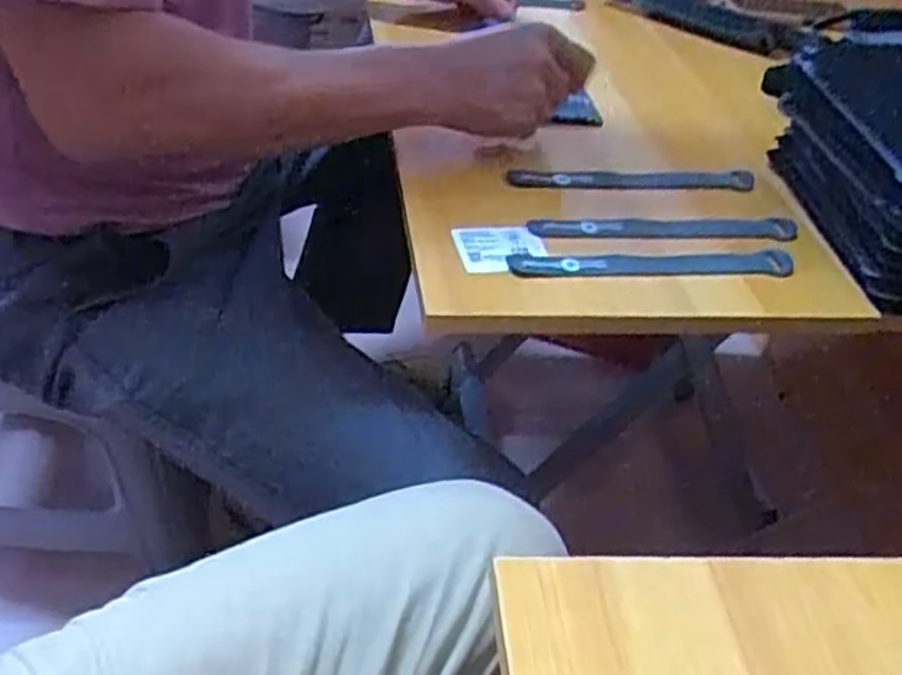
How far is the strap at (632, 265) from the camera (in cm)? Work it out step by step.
Edge pixels: (507, 265), (792, 261)
True size ≈ 19.3 cm
Apparent size = √((792 - 507)² + (265 - 261)²) = 285 px
Focal length ≈ 850 px
Distance from the camera = focal length × true size / apparent size = 850 × 19.3 / 285 = 57.6 cm
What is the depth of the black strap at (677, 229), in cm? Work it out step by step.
Edge pixels: (528, 229), (798, 231)
True size ≈ 19.3 cm
Apparent size = √((798 - 528)² + (231 - 229)²) = 270 px
Distance from the camera = focal length × true size / apparent size = 850 × 19.3 / 270 = 60.8 cm
